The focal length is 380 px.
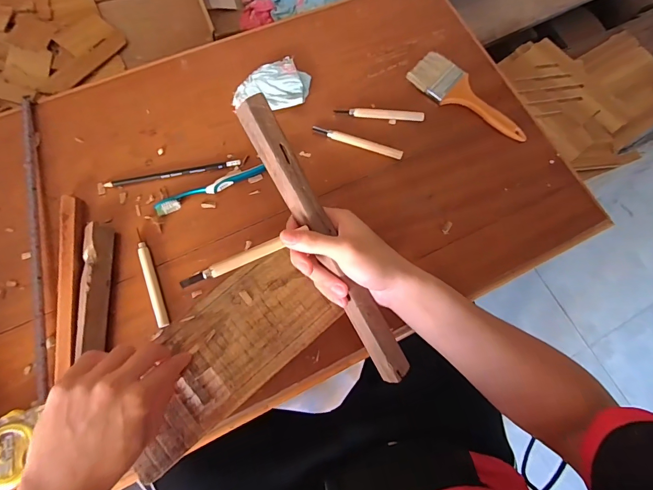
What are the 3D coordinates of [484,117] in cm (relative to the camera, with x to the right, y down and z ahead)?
(22.6, -18.3, 54.5)

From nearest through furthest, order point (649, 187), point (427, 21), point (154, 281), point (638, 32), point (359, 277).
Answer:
1. point (359, 277)
2. point (154, 281)
3. point (427, 21)
4. point (638, 32)
5. point (649, 187)

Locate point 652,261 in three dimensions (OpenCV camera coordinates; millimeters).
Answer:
(1107, 56, 1302)

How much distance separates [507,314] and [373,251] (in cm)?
98.3

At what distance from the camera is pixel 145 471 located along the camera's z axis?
0.37 m

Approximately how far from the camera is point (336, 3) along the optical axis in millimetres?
603

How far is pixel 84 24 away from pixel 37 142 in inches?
13.24

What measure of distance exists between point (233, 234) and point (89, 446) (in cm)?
26.6

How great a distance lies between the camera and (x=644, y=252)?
4.248 ft

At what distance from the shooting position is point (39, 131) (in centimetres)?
51.2

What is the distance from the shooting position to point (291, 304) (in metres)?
0.43

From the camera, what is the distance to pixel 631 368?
44.44 inches

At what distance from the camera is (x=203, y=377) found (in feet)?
1.31

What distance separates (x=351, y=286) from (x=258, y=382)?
14.3cm

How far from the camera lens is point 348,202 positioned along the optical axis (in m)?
0.50

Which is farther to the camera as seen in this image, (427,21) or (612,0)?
(612,0)

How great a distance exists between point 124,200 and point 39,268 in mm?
123

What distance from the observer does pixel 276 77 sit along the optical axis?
538mm

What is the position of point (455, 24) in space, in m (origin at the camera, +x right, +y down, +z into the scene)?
(0.207, -0.354, 0.610)

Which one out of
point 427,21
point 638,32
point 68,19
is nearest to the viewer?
point 427,21

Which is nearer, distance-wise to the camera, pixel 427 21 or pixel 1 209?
pixel 1 209

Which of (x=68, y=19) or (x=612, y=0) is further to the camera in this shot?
(x=612, y=0)

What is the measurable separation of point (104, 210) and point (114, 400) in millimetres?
274
